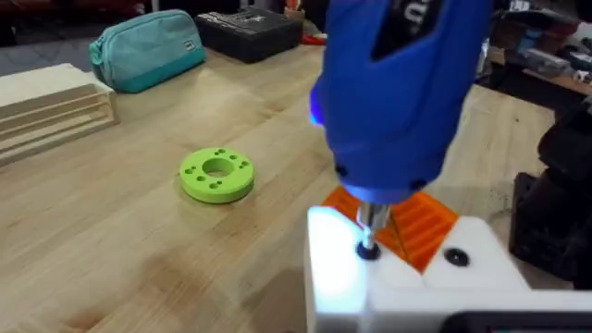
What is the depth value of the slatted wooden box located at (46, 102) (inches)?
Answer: 16.4 inches
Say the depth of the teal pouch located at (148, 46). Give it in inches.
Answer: 22.2 inches
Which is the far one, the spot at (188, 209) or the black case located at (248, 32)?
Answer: the black case located at (248, 32)
